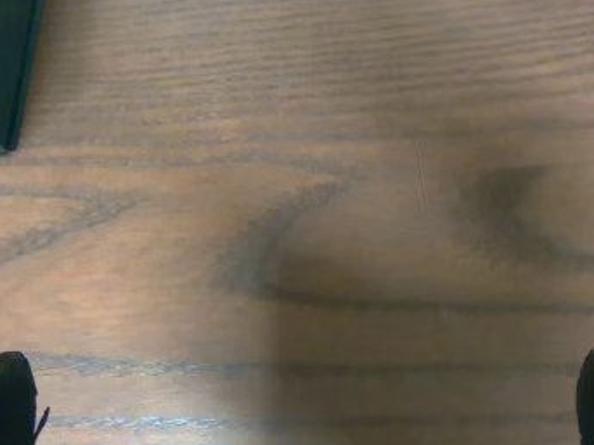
In camera coordinates, the surface at (555, 276) has a depth of 20.8 cm.
In camera coordinates, the surface at (33, 284) has a depth of 21.5 cm.
In camera coordinates, the surface at (66, 238) has a depth of 22.1 cm.
In camera coordinates, the surface at (11, 213) has a depth of 22.5 cm.
In camera coordinates, the surface at (186, 340) has a depth of 20.6 cm.
